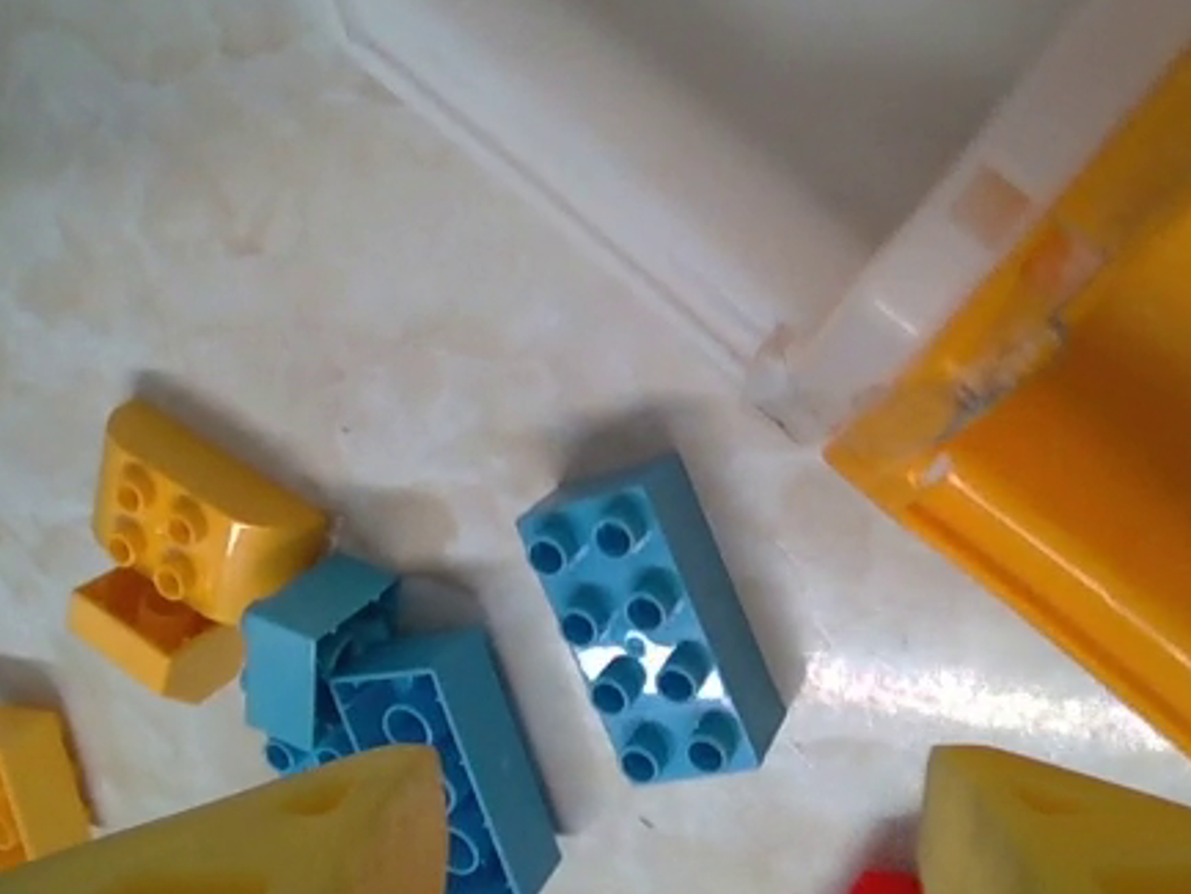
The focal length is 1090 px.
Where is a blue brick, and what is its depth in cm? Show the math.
Position in the image: (625, 557)
Opposite edges: (592, 478), (715, 773)
Size in the image = sqrt((715 - 592)^2 + (773 - 478)^2) = 320 px
Real size: about 6.5 cm
Depth = focal length * real size / size in the image = 1090 * 6.5 / 320 = 22.1 cm
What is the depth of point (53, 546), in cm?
30.9
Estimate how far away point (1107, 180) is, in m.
0.108
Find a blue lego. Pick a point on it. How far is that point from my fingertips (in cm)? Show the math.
Where the fingertips would meet: pixel (684, 797), depth: about 9.3 cm
Blue lego: pixel (331, 612), depth: about 24.6 cm
Forward = object depth - fingertip depth = 24.6 - 9.3 = 15.3 cm
Right of the fingertips: about -7.9 cm
Down from the fingertips: about 1.5 cm
Distance = sqrt(forward^2 + right^2 + down^2) = sqrt(15.3^2 + (-7.9)^2 + 1.5^2) = 17.3 cm
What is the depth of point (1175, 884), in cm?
7.1
